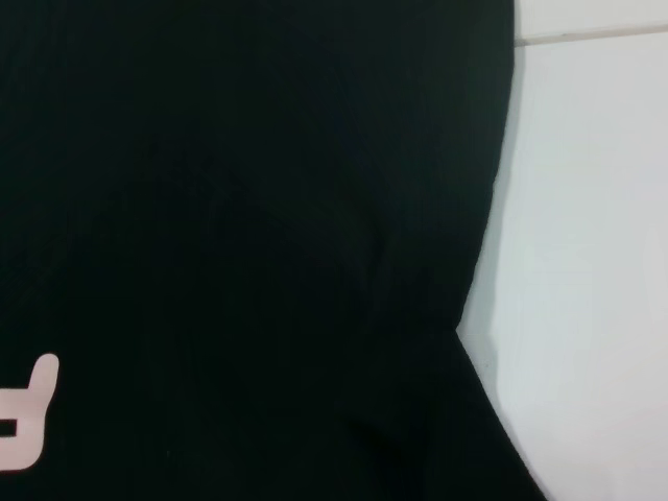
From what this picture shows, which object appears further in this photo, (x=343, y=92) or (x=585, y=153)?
(x=343, y=92)

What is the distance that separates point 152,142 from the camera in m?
0.30

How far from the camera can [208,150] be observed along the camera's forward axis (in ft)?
0.96

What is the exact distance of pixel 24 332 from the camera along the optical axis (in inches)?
10.80

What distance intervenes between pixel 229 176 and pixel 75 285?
82 millimetres

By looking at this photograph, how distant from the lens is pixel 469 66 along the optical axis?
0.28m

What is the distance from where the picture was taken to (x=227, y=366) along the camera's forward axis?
0.790 feet

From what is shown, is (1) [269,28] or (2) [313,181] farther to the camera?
(1) [269,28]

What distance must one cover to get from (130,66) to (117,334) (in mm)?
151

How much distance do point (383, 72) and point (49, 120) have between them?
0.18 meters

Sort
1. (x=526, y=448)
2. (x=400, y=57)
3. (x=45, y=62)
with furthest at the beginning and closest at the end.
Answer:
(x=45, y=62), (x=400, y=57), (x=526, y=448)

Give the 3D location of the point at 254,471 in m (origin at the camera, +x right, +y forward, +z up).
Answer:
(-0.030, 0.219, -0.076)

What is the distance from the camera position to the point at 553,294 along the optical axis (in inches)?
8.79

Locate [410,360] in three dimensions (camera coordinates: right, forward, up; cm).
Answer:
(2.4, 22.1, -3.8)

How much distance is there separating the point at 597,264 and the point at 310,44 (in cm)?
16.9

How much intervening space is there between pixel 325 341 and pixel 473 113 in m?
0.11

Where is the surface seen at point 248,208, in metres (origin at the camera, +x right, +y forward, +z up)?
(-0.040, 0.272, 0.019)

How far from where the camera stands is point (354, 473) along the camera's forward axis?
0.21m

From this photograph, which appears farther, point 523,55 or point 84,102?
point 84,102

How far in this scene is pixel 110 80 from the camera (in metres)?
0.33

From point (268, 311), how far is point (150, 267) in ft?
0.20

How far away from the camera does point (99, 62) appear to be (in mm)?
341

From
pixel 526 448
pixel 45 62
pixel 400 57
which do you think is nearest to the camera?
pixel 526 448
